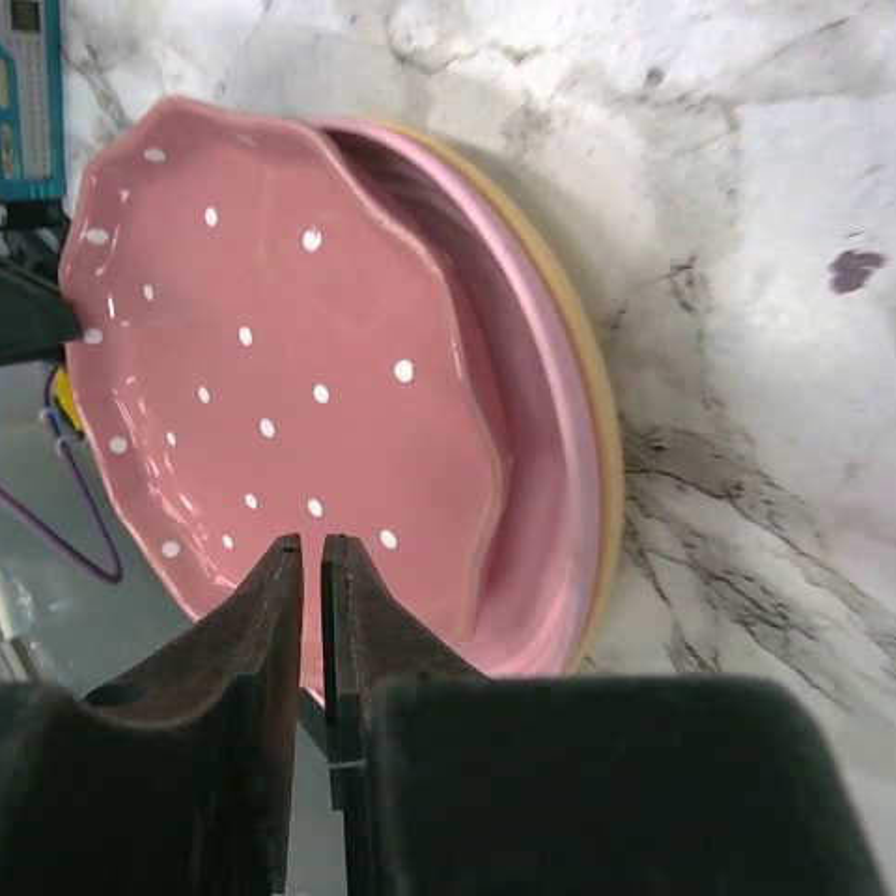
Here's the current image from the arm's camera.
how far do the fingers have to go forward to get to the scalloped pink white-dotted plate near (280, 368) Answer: 92 mm.
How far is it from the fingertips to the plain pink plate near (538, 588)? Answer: 78 mm.
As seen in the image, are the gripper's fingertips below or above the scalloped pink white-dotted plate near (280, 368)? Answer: Below.
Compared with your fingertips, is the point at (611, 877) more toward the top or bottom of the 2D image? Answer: Bottom.
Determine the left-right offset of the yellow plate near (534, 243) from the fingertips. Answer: 49 mm right.
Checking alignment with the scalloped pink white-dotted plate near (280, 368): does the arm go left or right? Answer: Left.
